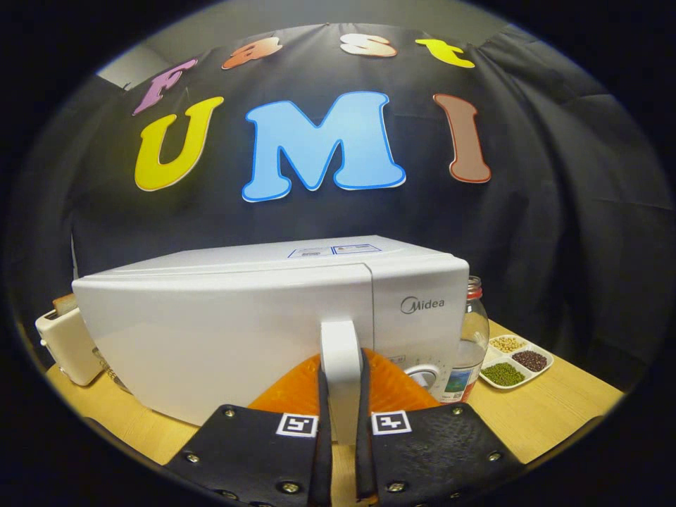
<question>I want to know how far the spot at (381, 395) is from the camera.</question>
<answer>84 mm</answer>
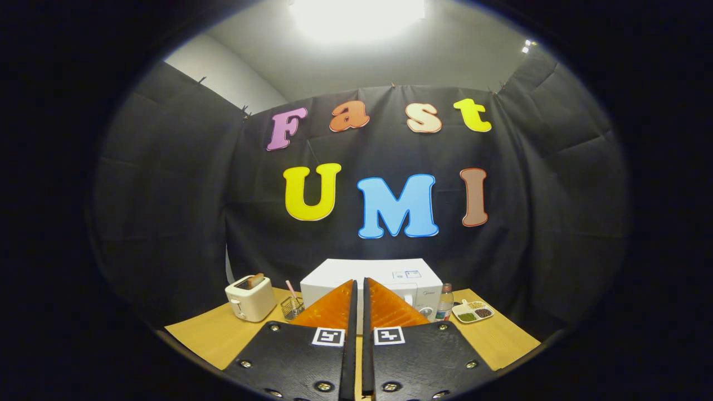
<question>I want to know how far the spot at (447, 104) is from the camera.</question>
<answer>794 mm</answer>
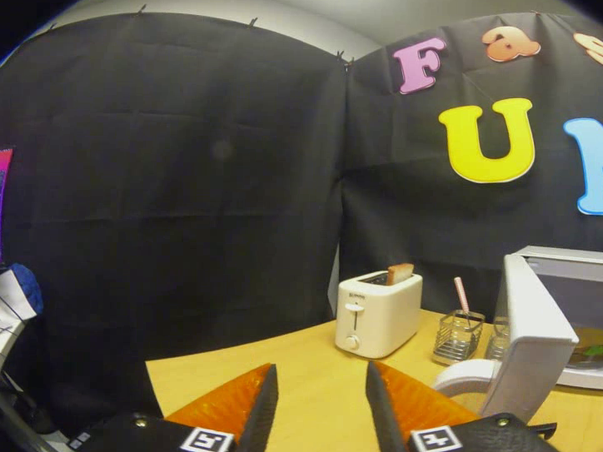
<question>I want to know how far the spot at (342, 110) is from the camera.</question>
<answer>1100 mm</answer>
